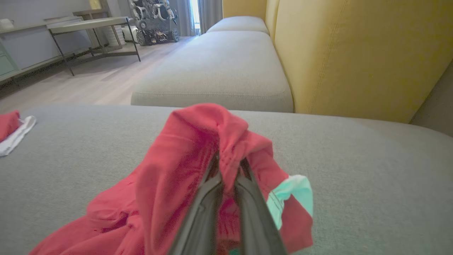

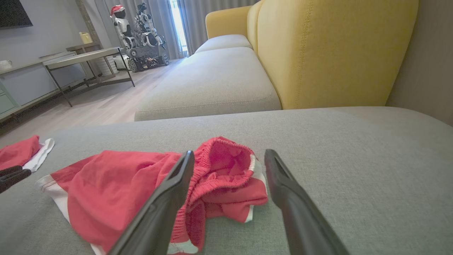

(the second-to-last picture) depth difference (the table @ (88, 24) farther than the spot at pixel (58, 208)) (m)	1.446
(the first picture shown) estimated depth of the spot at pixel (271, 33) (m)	1.432
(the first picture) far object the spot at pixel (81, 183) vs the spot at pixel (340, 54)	spot at pixel (340, 54)
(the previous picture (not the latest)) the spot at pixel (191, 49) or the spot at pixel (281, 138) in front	spot at pixel (281, 138)
